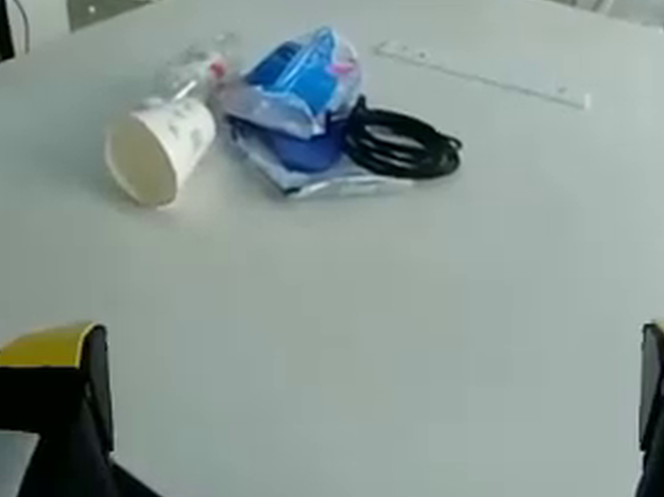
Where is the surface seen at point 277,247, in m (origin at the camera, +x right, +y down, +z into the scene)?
(-0.038, 0.000, 0.341)

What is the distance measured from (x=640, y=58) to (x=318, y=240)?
2.436 ft

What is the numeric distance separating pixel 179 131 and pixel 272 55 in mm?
177

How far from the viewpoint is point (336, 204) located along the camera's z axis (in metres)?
0.379

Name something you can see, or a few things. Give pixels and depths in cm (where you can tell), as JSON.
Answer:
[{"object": "white round desk", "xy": [594, 270], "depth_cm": 32.8}, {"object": "blue packet", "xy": [297, 80], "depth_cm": 42.6}, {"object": "paper cup", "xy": [158, 147], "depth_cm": 32.7}, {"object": "coiled black cable", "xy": [402, 142]}]

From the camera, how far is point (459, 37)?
2.261 feet

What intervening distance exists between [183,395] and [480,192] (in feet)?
0.930

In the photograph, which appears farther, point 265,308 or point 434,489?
point 265,308

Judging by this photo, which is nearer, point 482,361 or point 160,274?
point 482,361

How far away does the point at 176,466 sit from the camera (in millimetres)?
220

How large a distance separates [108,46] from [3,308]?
1.547ft

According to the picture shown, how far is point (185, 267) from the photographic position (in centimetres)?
32.0

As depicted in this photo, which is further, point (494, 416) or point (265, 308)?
point (265, 308)

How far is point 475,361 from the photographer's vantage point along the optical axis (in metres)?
0.276

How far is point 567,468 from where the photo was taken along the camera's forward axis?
22.0cm

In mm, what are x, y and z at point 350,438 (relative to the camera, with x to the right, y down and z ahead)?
(8, 101, 240)

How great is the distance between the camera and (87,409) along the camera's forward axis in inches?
3.29

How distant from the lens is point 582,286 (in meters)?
0.317
